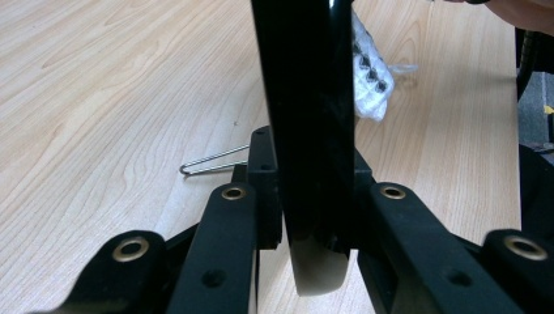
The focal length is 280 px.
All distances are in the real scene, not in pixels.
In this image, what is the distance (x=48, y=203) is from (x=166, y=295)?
18.3 centimetres

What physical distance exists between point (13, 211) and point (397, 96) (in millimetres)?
318

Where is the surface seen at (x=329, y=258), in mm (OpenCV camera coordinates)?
(15, 29, 81)

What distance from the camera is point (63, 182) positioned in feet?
0.651

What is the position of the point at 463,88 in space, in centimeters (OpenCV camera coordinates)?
(19.1, -7.1, 28.9)

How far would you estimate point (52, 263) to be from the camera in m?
0.171

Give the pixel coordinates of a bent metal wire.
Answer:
(204, 160)

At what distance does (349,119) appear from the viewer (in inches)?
2.50

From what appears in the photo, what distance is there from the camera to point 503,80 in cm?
30.2

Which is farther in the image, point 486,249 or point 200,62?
point 200,62

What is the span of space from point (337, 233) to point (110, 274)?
0.175 feet

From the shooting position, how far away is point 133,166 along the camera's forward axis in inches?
8.26

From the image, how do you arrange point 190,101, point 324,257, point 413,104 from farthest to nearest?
point 413,104 > point 190,101 > point 324,257

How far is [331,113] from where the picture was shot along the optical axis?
6.1 centimetres

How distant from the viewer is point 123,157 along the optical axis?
213mm

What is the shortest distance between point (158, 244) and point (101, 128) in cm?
20.4

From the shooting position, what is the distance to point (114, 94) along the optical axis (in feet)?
0.800

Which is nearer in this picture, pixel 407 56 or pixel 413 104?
pixel 413 104
